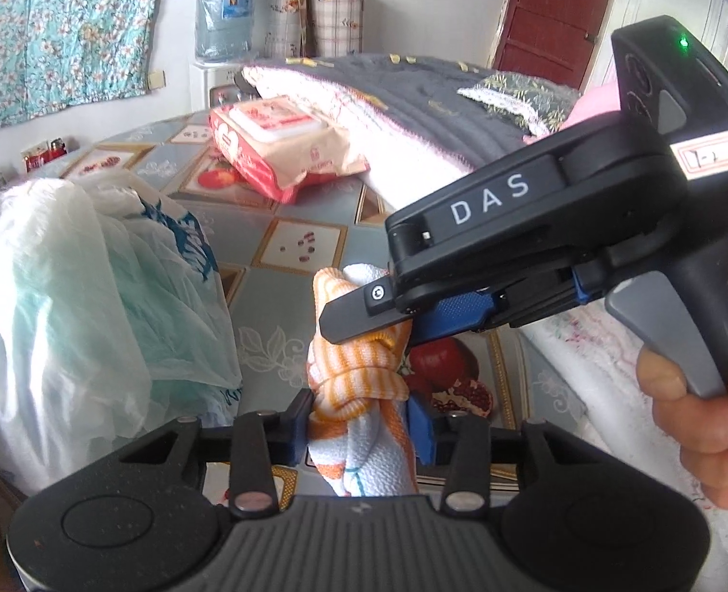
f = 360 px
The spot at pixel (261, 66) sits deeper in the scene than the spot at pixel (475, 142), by 3 inches.
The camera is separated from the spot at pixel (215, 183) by 14 inches.
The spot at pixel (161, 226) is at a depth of 7 inches.
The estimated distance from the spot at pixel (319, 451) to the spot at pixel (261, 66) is 23 inches.
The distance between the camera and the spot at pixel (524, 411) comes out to 8 inches.
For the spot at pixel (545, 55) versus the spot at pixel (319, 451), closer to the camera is the spot at pixel (319, 451).
